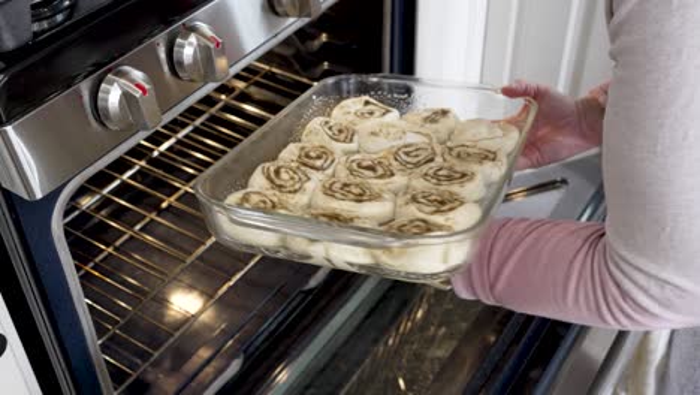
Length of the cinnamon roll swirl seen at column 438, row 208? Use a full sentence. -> The estimate for the length of the cinnamon roll swirl seen at column 438, row 208 is 0.070 m.
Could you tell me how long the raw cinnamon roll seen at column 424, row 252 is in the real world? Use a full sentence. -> The actual length of the raw cinnamon roll seen at column 424, row 252 is close to 0.077 m.
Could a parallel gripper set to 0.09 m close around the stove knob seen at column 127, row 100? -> yes
